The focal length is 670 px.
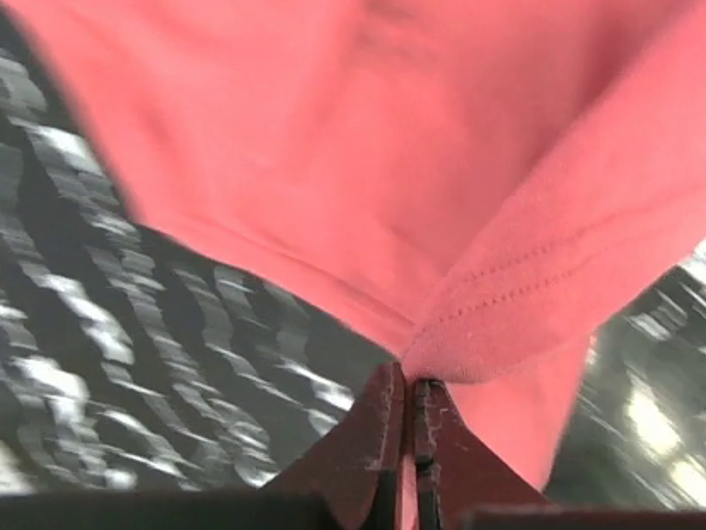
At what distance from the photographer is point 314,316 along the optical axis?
11.65 inches

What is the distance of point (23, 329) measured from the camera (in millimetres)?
373

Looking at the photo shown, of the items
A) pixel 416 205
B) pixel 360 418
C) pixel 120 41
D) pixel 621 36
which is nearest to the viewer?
pixel 360 418

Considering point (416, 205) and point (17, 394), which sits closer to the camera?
point (416, 205)

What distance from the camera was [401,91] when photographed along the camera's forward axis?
245mm

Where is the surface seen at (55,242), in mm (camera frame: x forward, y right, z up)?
(347, -147, 11)

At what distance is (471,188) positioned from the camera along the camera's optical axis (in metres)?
0.237

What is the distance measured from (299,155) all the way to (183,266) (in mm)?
88

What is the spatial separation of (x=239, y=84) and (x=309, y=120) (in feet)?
0.111

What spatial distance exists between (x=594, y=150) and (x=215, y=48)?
15.9cm

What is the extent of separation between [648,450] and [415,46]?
178mm

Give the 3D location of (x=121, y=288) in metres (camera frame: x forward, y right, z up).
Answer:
(0.337, -0.112, -0.012)

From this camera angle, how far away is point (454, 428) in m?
0.103

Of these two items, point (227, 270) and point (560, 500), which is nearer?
point (560, 500)

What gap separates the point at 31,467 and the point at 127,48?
0.829 feet

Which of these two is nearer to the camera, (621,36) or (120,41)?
(621,36)

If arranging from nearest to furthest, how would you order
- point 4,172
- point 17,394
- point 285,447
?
point 285,447, point 4,172, point 17,394

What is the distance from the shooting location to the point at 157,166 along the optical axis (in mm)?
300

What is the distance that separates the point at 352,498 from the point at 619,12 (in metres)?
0.184

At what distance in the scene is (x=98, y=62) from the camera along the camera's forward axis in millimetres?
303

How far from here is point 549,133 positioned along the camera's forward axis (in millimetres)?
217

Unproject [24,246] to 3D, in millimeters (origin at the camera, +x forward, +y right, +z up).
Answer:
(356, -166, 9)

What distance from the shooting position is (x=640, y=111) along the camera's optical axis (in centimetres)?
18.8
